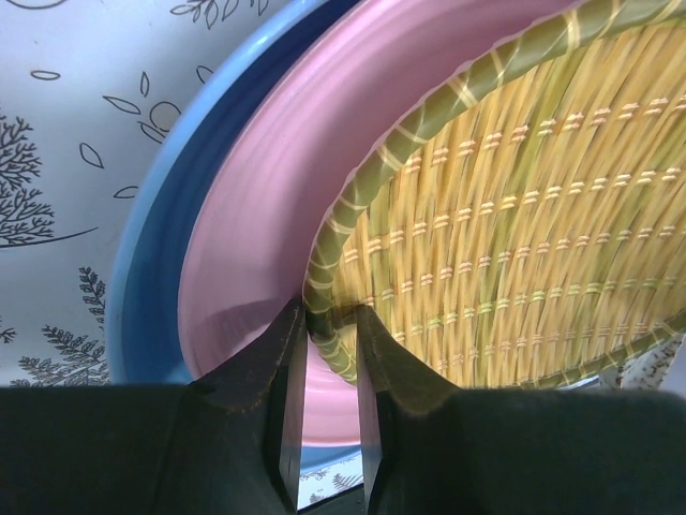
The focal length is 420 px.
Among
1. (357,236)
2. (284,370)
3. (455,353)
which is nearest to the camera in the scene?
(284,370)

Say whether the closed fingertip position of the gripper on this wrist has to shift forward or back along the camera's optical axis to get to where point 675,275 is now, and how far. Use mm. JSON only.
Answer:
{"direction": "forward", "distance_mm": 19}

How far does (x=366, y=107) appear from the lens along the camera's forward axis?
0.103 meters

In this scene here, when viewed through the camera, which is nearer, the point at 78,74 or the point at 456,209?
the point at 78,74

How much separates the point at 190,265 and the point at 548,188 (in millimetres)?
114

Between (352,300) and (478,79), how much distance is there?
3.00 inches

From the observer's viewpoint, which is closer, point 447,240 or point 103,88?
point 103,88

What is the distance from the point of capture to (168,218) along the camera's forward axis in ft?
0.350

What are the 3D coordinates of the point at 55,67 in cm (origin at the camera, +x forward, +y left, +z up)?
(8.4, 5.7, 3.9)

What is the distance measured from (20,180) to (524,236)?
149 mm

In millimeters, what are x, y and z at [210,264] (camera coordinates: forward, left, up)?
(115, 34, -1)

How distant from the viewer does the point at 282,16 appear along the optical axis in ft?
0.310

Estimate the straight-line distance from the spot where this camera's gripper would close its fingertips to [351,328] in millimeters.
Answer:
9

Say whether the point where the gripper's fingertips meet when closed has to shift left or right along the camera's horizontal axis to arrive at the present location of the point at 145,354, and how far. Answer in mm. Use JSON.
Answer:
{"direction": "left", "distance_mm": 56}

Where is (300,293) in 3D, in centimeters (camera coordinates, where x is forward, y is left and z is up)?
(13.7, 1.1, -1.0)

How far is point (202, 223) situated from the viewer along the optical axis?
0.107m

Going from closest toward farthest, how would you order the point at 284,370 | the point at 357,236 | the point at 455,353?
the point at 284,370
the point at 357,236
the point at 455,353

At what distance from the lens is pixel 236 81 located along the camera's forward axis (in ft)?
0.314

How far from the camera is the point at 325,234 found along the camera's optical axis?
11.3 centimetres

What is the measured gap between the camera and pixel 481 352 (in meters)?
0.186

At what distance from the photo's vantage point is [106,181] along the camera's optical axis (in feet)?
0.332

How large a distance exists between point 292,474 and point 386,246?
0.072 meters

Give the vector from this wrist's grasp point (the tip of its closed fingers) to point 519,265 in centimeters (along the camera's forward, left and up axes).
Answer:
(0.9, -7.1, 1.6)

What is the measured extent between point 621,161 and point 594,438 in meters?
0.134

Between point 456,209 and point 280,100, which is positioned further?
point 456,209

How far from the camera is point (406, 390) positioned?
0.243 ft

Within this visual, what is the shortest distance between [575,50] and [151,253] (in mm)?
118
